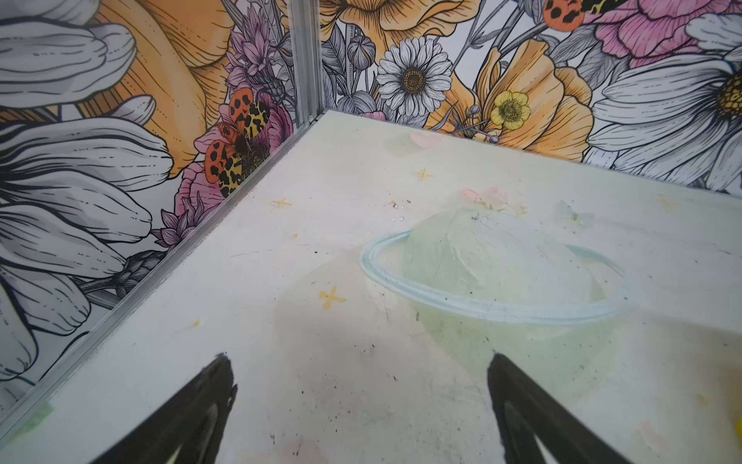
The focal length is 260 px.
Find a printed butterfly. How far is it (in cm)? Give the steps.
Location: (235, 158)
Edge pixels: (219, 186), (261, 102)
Size in pixels = √((261 - 219)² + (186 - 102)²) = 94 px
Real size ≈ 14.0 cm
Depth = focal length · real size / size in pixels = 260 · 14.0 / 94 = 38.7 cm
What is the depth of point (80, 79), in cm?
20.1
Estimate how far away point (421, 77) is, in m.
0.448
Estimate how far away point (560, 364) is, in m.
0.210
